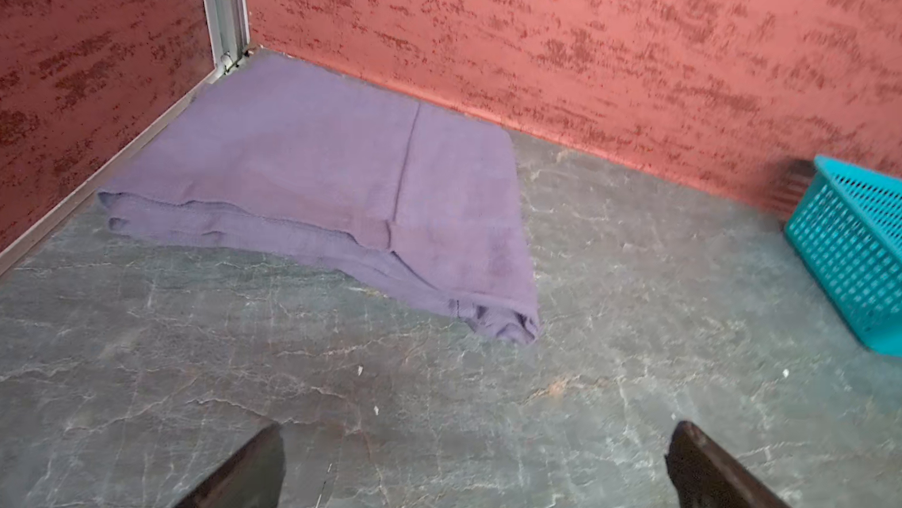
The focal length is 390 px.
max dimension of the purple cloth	0.324 metres
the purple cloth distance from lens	0.362 metres
